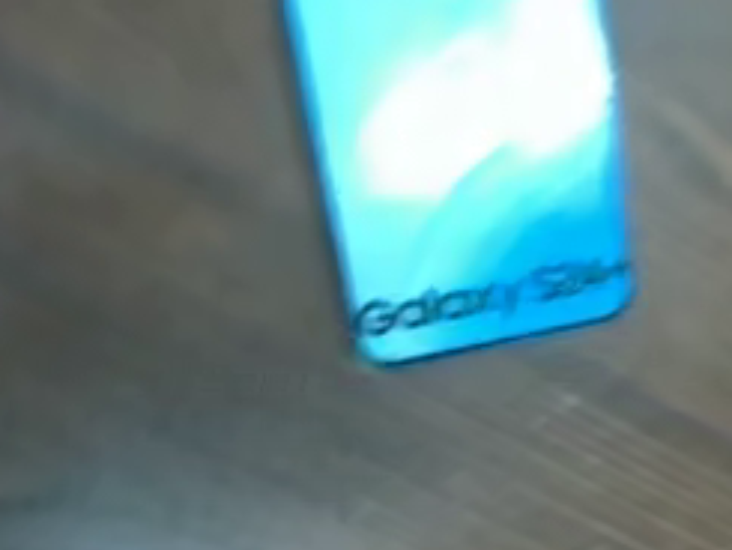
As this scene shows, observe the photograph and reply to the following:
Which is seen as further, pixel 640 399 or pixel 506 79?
pixel 640 399

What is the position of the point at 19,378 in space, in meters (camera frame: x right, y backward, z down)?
(-0.083, -0.254, 0.026)

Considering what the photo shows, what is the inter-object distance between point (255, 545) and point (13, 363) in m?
0.076

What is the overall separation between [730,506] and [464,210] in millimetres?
124

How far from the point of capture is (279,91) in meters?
0.247

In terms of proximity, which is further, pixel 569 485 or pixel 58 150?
pixel 569 485

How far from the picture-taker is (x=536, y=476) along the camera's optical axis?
0.884 feet

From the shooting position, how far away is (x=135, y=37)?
24.3 centimetres

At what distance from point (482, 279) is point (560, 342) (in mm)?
32

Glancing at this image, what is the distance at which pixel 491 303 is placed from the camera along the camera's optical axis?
0.251 meters

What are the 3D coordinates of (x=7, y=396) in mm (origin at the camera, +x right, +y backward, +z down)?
(-86, -255, 30)

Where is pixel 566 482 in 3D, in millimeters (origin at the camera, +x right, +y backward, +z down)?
(58, -270, 60)

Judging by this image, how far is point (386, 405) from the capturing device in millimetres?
263

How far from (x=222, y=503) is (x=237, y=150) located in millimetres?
92

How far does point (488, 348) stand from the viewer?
26.2 centimetres

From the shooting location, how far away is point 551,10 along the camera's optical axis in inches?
9.45

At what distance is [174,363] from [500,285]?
0.085m

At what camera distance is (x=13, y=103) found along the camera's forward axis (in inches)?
9.60

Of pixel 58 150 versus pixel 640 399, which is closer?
pixel 58 150

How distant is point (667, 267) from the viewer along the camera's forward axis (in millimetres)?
262
